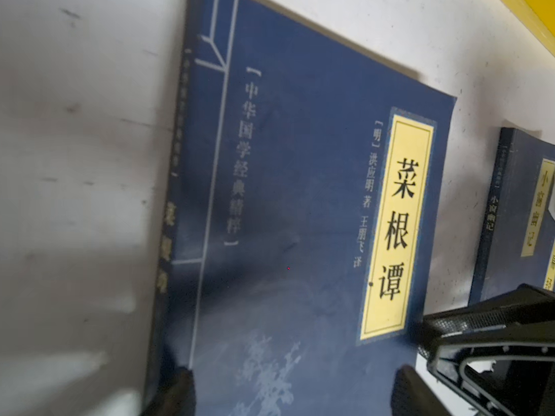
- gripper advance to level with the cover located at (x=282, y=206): 36 millimeters
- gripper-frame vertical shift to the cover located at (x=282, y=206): Up 32 millimeters
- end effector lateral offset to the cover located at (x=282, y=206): Left 2 millimeters
